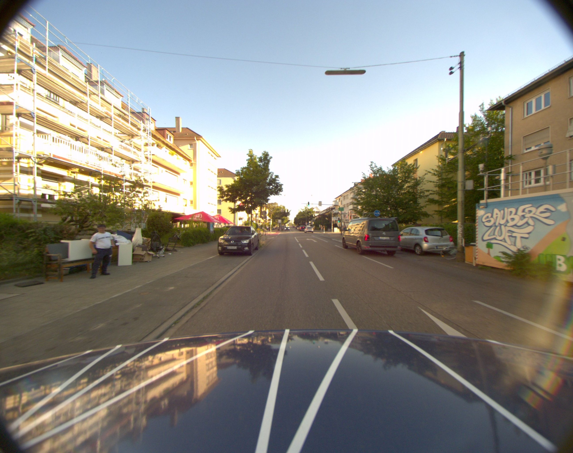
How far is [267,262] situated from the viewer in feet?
31.1

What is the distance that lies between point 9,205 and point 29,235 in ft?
23.9

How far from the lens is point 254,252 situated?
1284cm

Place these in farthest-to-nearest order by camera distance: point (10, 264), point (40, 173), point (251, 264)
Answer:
point (40, 173)
point (251, 264)
point (10, 264)

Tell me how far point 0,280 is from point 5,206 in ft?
26.8

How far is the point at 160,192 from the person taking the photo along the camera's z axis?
22850 mm

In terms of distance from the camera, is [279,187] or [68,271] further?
[279,187]

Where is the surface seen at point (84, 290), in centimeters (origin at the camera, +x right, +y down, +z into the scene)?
(-523, 159, 517)

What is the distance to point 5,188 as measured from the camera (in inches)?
382

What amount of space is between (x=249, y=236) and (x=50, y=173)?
11.1 metres

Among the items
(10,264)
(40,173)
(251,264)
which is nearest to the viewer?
(10,264)

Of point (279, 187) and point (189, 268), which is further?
point (279, 187)

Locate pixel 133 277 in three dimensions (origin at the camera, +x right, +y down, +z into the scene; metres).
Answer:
(-4.96, 1.57, 6.46)

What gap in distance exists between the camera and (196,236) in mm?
15202

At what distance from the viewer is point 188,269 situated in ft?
25.3

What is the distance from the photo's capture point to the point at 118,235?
896 cm

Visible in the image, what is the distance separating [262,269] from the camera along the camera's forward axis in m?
7.99

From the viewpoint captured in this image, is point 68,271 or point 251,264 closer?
point 68,271

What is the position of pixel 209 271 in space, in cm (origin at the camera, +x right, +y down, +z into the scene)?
(-294, 160, 756)

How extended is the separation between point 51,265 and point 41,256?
1035 mm

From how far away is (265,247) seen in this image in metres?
16.0

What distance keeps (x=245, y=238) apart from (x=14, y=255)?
7554mm

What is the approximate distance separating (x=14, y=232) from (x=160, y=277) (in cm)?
423
